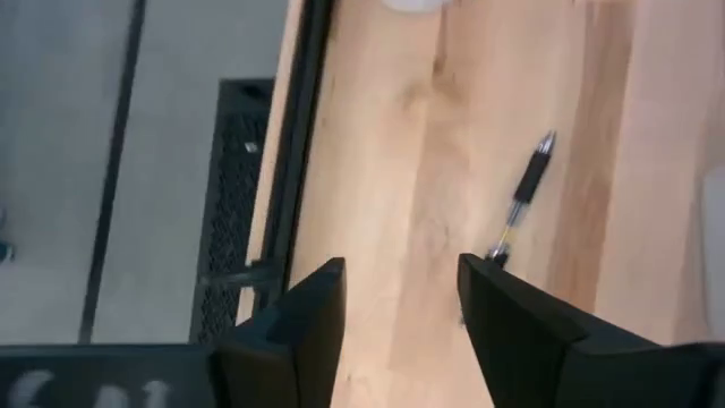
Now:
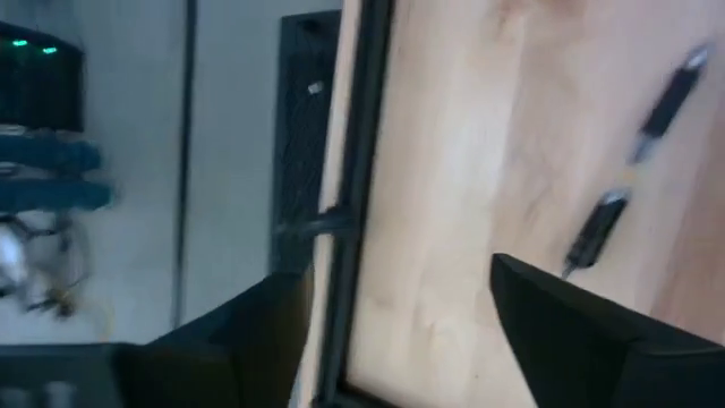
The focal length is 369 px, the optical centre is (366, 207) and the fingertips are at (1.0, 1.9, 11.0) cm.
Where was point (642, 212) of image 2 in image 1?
[519, 266]
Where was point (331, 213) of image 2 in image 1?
[256, 266]
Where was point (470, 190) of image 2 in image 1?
[383, 249]
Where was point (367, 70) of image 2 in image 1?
[294, 138]
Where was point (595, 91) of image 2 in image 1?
[480, 165]
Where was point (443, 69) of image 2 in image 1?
[359, 141]
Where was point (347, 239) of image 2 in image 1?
[270, 291]
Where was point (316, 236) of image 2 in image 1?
[240, 288]
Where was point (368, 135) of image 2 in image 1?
[293, 195]
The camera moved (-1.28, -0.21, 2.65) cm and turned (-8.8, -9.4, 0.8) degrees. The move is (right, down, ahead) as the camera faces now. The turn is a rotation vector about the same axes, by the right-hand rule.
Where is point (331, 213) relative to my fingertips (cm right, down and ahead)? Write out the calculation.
Match in image 1: (256, 266)
Lens distortion: small, but the shift is too small to rely on once the turn is undone
Depth by eye ≈ 29.1 cm
Right of the camera = (x − centre x) × depth ÷ focal length = (331 − 366) × 29.1 ÷ 369 = -2.8 cm
Down from the camera = (y − centre y) × depth ÷ focal length = (213 − 207) × 29.1 ÷ 369 = 0.5 cm
Offset = (right, down, depth) − fingertips = (-2.8, 0.5, 29.1) − (1.0, 1.9, 11.0) = (-3.8, -1.4, 18.1) cm
Would the fingertips close on that exact spot? no
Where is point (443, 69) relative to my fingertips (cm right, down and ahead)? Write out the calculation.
Match in image 1: (359, 141)
Lens distortion: small
With the camera's turn undone = (359, 141) rotated by (8.8, 9.4, -0.8) degrees = (420, 79)
Disparity in x = 420 − 443 = -23 px
Pixels from centre = 420 − 366 = 54 px
Depth = (focal length × move right − pixels from centre × move ahead) ÷ disparity = (369 × (-1.28) − 54 × 2.65) ÷ (-23) = (-472.32 − 143.1) ÷ (-23) = -615.42 ÷ (-23) = 26.8 cm
Right of the camera = (x − centre x) × depth ÷ focal length = (443 − 366) × 26.8 ÷ 369 = 5.6 cm
Down from the camera = (y − centre y) × depth ÷ focal length = (69 − 207) × 26.8 ÷ 369 = -10.0 cm
Offset = (right, down, depth) − fingertips = (5.6, -10.0, 26.8) − (1.0, 1.9, 11.0) = (4.6, -11.9, 15.8) cm
Would the fingertips close on that exact spot? no
